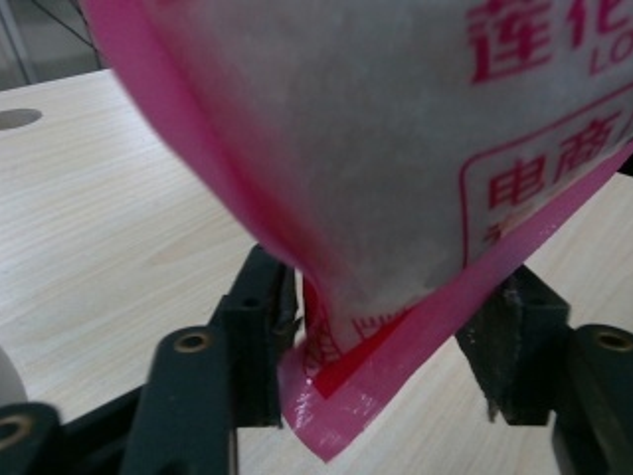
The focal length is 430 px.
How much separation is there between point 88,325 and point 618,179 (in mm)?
312

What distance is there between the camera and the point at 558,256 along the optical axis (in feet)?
0.689

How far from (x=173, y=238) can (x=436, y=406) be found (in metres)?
0.154

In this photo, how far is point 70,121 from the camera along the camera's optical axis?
348mm

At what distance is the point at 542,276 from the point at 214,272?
0.158 meters

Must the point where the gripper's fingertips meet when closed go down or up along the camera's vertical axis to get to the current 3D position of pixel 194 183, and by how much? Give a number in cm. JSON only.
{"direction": "up", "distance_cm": 4.2}

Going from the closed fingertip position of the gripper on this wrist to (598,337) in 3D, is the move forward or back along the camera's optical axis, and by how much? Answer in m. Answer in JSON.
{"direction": "back", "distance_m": 0.046}

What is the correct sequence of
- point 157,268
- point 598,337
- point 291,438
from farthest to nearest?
point 157,268 → point 291,438 → point 598,337

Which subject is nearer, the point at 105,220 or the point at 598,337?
the point at 598,337

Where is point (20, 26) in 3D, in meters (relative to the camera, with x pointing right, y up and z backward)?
(-0.885, 0.633, -1.331)

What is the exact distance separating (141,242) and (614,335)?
0.700 feet

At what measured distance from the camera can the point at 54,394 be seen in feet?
0.525

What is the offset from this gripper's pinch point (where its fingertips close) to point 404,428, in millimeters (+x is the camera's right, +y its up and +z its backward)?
(14, -58, -33)

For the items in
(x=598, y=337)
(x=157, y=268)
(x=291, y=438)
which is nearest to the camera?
(x=598, y=337)

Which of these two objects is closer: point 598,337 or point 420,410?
point 598,337

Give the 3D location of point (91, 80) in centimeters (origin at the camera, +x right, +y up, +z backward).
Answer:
(-21.6, 15.2, -42.4)

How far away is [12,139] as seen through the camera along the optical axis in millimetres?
324

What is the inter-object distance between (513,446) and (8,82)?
1709 mm

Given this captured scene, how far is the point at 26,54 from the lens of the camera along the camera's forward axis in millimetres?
1374

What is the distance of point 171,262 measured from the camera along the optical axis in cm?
21.5

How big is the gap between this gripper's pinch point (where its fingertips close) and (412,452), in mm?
70

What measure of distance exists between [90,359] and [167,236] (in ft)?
0.253

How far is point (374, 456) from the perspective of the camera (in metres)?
0.139

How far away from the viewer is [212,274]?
0.208m

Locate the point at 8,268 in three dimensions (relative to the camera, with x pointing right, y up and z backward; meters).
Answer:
(-0.148, -0.015, -0.215)

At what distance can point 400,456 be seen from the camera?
13.8 centimetres
